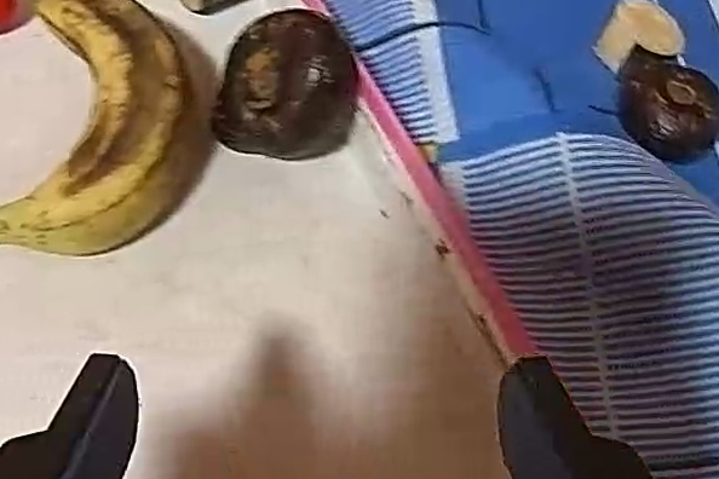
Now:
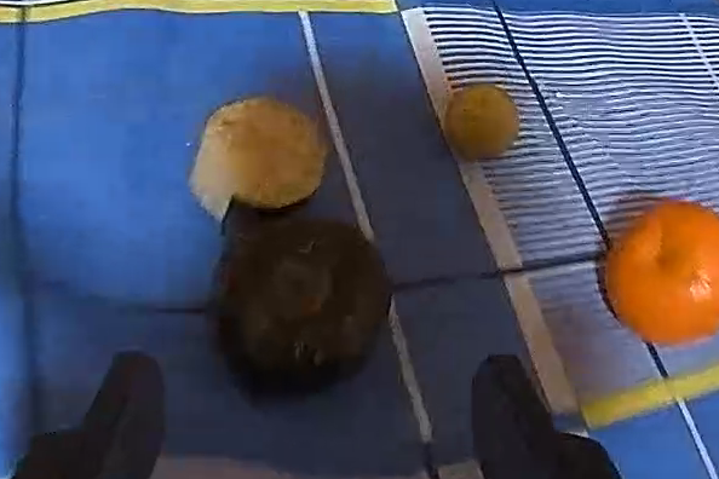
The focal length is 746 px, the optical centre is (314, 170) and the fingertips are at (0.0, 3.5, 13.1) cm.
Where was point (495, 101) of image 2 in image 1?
out of view
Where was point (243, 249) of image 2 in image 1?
[646, 70]
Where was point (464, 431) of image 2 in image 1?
out of view
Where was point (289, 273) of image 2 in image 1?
[675, 85]
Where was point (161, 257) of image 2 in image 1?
[583, 82]
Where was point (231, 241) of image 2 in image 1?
[635, 69]
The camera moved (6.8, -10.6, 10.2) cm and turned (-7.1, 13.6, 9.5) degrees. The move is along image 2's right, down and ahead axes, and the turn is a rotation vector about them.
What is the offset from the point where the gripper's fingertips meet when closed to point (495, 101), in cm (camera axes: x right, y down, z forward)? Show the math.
Same point in image 1: out of view, so can't triangulate
Depth ~ 22.0 cm
Right of the camera ~ 5.5 cm
Down from the camera ~ -2.1 cm
Offset = (right, down, depth) - fingertips = (5.5, -2.1, 22.0) - (0.0, 3.5, 13.1) = (5.5, -5.6, 8.9) cm
Between the fingers? no
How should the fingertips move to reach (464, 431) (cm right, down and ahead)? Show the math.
Same point in image 1: out of view, so can't triangulate
Depth ~ 17.6 cm
Right of the camera ~ 3.7 cm
Down from the camera ~ 6.5 cm
Offset = (right, down, depth) - fingertips = (3.7, 6.5, 17.6) - (0.0, 3.5, 13.1) = (3.7, 3.0, 4.5) cm
Between the fingers? no
